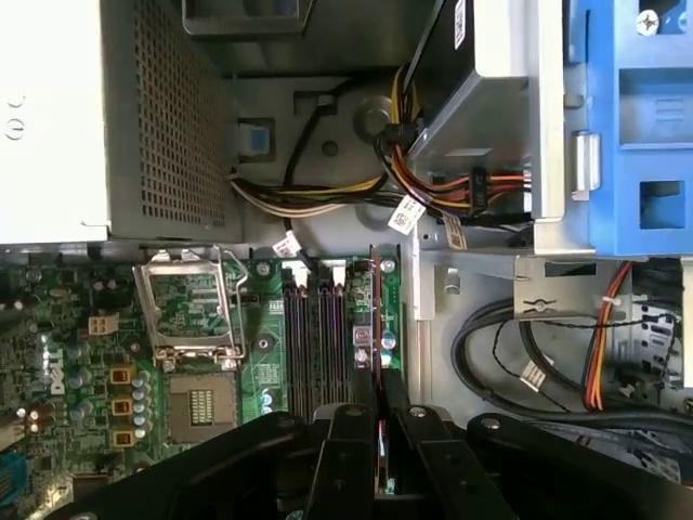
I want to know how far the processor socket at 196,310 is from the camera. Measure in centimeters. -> Around 24.8 cm.
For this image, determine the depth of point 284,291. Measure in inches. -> About 9.5 in.
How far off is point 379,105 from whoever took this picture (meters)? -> Somewhere near 0.257 m.
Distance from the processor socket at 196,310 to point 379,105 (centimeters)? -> 16.3 cm
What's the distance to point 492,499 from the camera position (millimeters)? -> Roughly 76 mm.
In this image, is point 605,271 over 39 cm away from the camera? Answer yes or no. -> no
